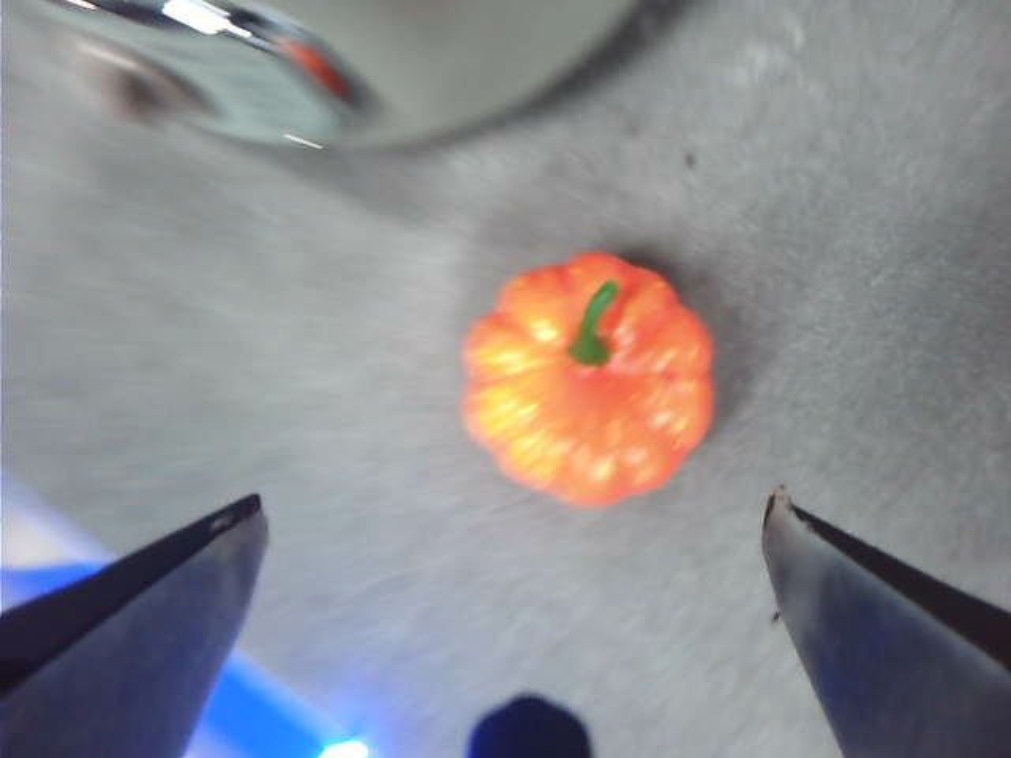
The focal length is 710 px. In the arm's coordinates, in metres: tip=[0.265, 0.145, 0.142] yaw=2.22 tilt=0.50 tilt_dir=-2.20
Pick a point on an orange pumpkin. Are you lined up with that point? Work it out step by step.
Orange pumpkin: pixel (588, 401)
Where the gripper would land: (559, 489)
Offset right in the image ≈ 0.009 m
Offset up in the image ≈ 0.027 m
Image right, in the arm's axes = (cos(yaw), sin(yaw)) = (cos(2.22), sin(2.22)) = (-0.605, 0.797)
Image up, in the arm's axes = (-sin(yaw), cos(yaw)) = (-0.797, -0.605)
Move = offset right × image right + offset up × image up = 0.009 × (-0.605, 0.797) + 0.027 × (-0.797, -0.605) = (-0.027, -0.009) m
Goal = tip + move = (0.265, 0.145) + (-0.027, -0.009) = (0.238, 0.136) m
Distance to move = √((-0.027)² + (-0.009)²) = 0.028 m
Lined up (within 0.02 m)? 0.028 ≥ 0.02, so no
